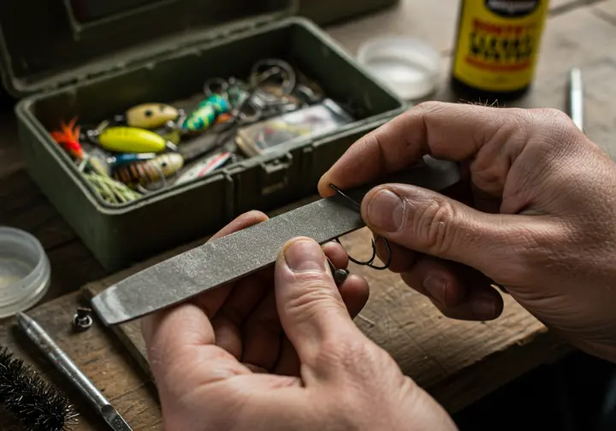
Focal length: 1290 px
<question>For a two-finger grasp, how wide is the metal file at column 251, row 250? [inches]</question>
<answer>0.8 in</answer>
<question>For a two-finger grasp, how wide is the fishing lure at column 130, row 140? [inches]</question>
<answer>0.6 in</answer>
<question>Is the plastic container lid at column 402, row 64 or is the metal file at column 251, row 250 the farther one from the camera?</question>
<answer>the plastic container lid</answer>
<question>The plastic container lid at column 402, row 64 — how long is it? [inches]</question>
<answer>2.3 in</answer>
<question>What depth does the camera see the fishing lure at column 130, row 140 at? [inches]</question>
<answer>30.1 in</answer>
<question>Can you tell how far the tackle box latch at column 275, row 174 is from the camera? [inches]</question>
<answer>28.4 in</answer>
